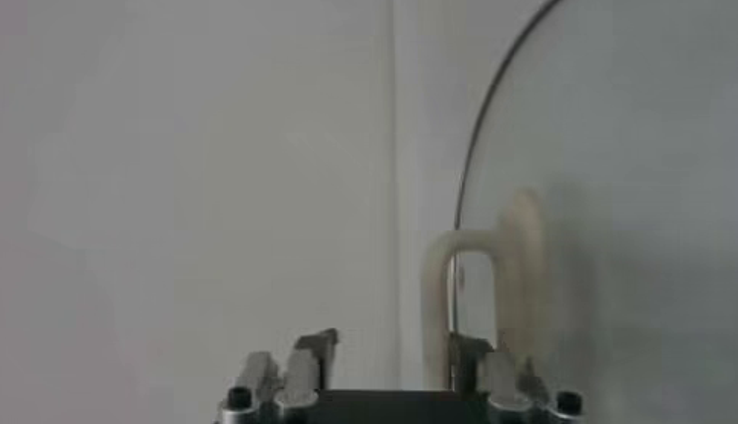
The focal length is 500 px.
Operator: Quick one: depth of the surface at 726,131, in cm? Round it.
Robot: 15
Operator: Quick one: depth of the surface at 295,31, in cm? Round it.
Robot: 52
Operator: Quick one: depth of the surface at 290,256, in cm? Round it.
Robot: 51
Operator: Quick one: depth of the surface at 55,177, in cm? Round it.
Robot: 49
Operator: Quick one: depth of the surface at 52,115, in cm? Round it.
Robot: 49
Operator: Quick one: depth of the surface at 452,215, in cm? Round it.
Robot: 36
